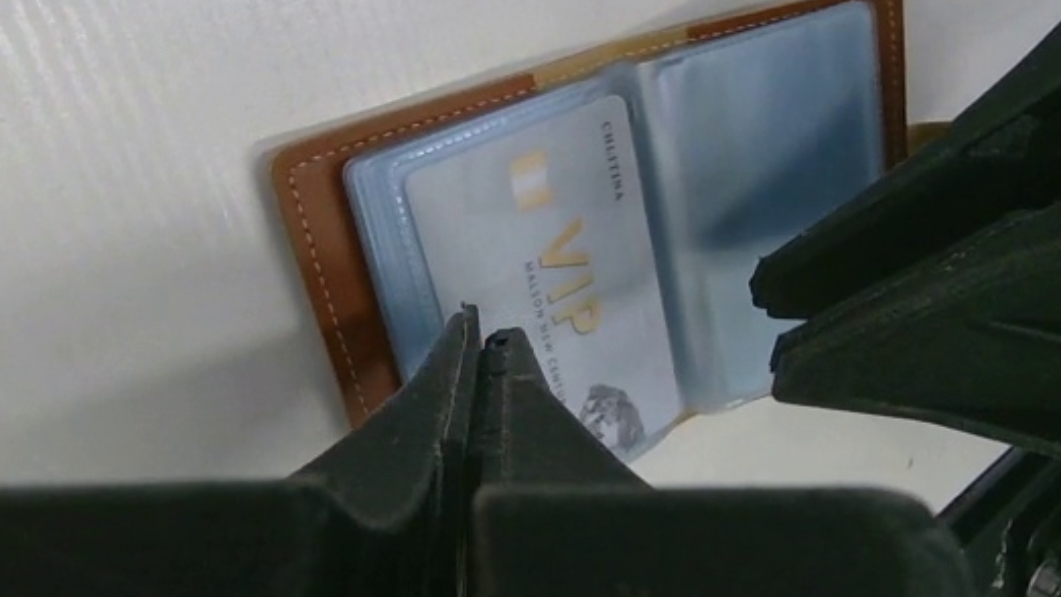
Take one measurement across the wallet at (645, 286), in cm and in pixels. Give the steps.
Physical size ≈ 9.4 cm
Edge pixels: (577, 55), (683, 415)
Size in pixels = √((683 − 577)² + (415 − 55)²) = 375 px
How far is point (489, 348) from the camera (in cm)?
12.9
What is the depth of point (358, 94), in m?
0.151
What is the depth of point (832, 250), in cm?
16.4
